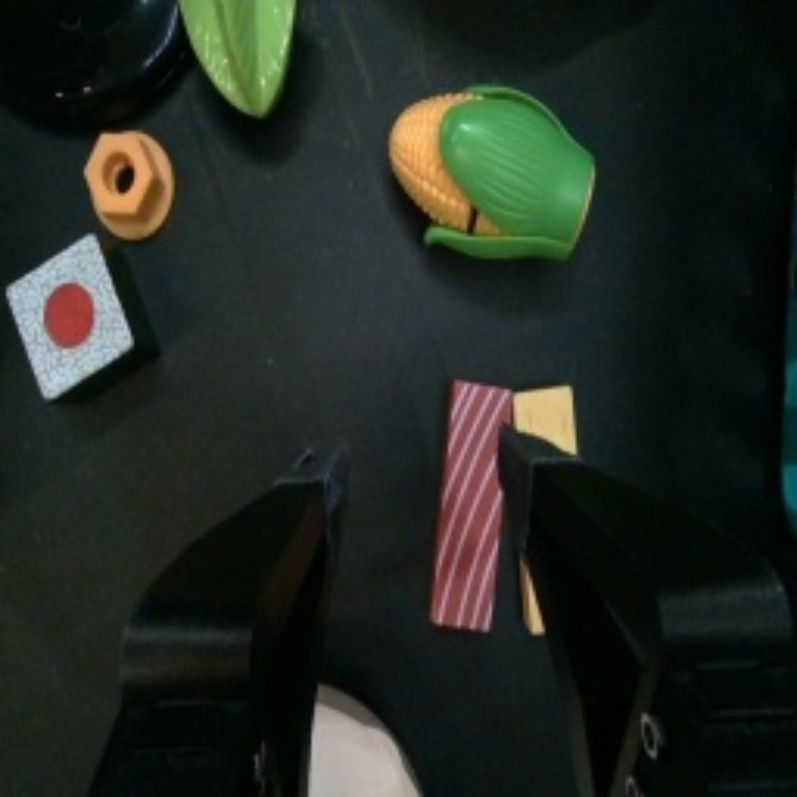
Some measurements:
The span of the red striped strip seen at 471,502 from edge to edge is 2.4 centimeters.
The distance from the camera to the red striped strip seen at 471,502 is 19.9 centimeters.
